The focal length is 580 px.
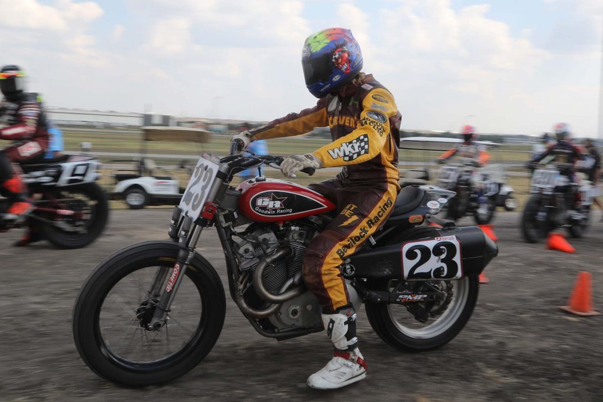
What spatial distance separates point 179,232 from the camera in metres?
3.47

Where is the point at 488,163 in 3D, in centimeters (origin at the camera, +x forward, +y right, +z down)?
(1264, 410, -81)

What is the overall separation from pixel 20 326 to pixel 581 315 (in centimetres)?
465

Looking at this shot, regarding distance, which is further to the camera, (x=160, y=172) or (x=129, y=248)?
(x=160, y=172)

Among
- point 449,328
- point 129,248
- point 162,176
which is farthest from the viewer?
point 162,176

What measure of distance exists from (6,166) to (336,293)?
4.73 metres

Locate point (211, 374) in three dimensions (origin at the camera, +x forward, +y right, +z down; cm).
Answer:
(360, -56, 108)

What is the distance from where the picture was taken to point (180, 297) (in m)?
3.45

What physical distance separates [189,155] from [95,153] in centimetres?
337

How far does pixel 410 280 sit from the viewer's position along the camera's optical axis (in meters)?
3.95

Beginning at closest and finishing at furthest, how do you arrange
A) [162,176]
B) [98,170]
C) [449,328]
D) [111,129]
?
[449,328] → [98,170] → [162,176] → [111,129]

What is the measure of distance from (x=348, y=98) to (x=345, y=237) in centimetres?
93

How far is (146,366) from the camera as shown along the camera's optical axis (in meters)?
3.40

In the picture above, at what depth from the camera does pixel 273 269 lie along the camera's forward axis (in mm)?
3596

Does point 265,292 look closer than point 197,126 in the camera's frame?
Yes

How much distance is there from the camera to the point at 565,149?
1018 centimetres

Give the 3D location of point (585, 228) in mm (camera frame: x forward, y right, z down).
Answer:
(10258, 5043, 492)

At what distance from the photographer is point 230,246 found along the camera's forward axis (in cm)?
353

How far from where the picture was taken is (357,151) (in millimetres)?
3395

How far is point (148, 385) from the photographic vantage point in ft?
11.1

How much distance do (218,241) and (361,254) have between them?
4.54m

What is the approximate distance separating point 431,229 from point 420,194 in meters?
0.26

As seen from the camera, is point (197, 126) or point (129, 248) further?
point (197, 126)
